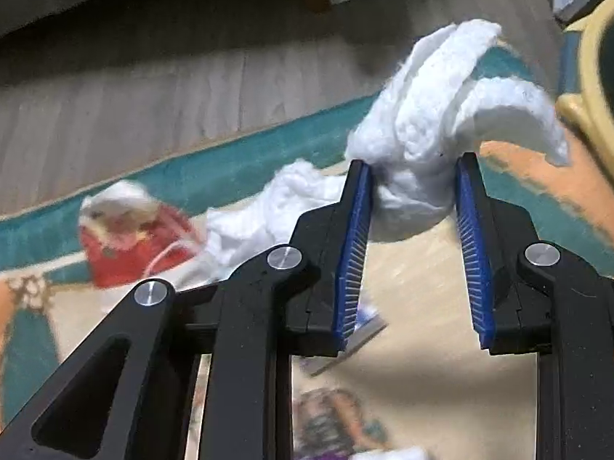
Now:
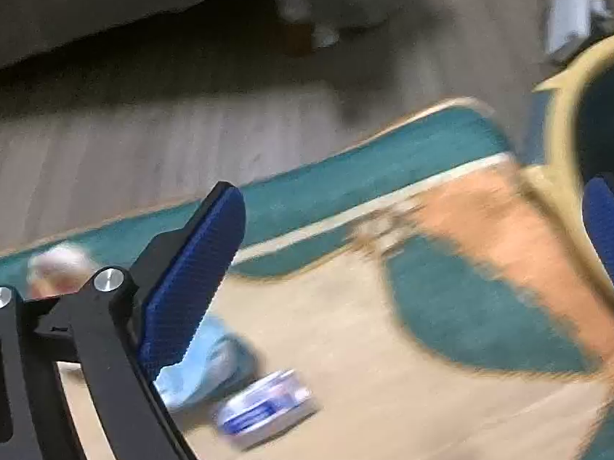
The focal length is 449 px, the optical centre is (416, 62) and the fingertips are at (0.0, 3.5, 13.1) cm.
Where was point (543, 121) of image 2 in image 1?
[573, 57]
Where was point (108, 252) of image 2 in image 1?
[165, 188]
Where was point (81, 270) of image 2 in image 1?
[141, 210]
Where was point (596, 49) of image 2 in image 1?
out of view
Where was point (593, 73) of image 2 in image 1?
out of view
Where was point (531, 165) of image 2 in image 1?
[564, 94]
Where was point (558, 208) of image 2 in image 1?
[588, 134]
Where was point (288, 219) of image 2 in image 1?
[326, 154]
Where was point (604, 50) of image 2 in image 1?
out of view
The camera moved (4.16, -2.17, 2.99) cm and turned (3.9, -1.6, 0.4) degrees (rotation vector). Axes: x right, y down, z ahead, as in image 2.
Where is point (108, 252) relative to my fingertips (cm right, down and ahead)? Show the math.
Same point in image 1: (165, 188)
Lens distortion: too large to triangulate
Depth by eye ≈ 22.9 cm
Right of the camera ≈ -20.7 cm
Down from the camera ≈ 12.8 cm
From the fingertips = (right, down, depth) - fingertips = (-20.7, 12.8, 22.9) - (0.0, 3.5, 13.1) = (-20.7, 9.3, 9.8) cm
Would closing now pinch that exact spot? no
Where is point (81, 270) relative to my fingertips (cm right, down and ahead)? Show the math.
Same point in image 1: (141, 210)
Lens distortion: too large to triangulate
Depth by eye ≈ 18.4 cm
Right of the camera ≈ -19.5 cm
Down from the camera ≈ 12.1 cm
From the fingertips = (right, down, depth) - fingertips = (-19.5, 12.1, 18.4) - (0.0, 3.5, 13.1) = (-19.5, 8.6, 5.3) cm
Would closing now pinch that exact spot? no
